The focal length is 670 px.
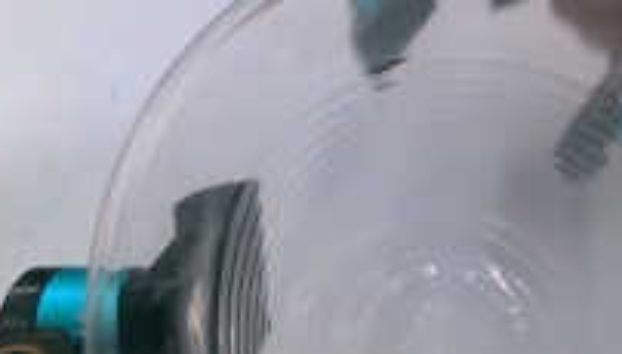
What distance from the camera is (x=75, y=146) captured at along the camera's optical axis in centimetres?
33.1

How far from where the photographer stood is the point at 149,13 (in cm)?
42.0

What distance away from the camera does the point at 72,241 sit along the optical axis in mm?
286

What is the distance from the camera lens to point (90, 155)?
326 millimetres

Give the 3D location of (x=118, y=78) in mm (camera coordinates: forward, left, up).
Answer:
(371, 99, 51)

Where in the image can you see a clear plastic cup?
(497, 269)

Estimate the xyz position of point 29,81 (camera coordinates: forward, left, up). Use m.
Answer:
(0.373, 0.145, 0.049)

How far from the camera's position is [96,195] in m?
0.305

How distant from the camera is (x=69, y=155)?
1.071ft

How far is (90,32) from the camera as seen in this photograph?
406 mm

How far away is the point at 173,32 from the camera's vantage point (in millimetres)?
403
